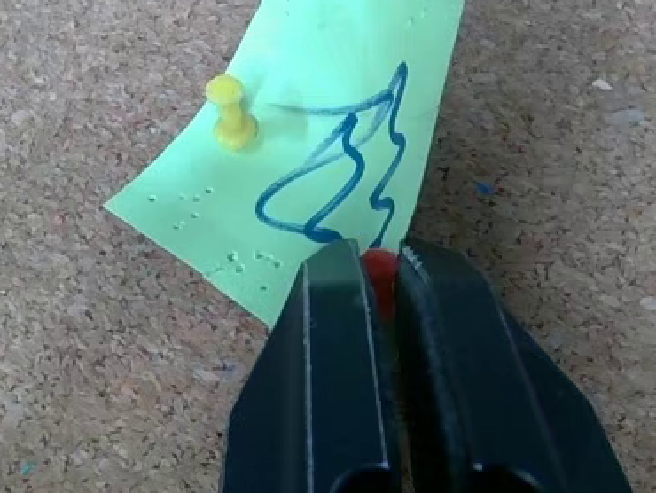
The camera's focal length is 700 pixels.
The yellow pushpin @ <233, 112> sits 0.117 metres from the camera.
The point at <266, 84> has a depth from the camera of 0.126 metres.
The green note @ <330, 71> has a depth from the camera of 0.120 metres.
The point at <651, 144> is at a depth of 0.119 metres.
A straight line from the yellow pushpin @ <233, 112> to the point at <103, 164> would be 0.026 metres long.
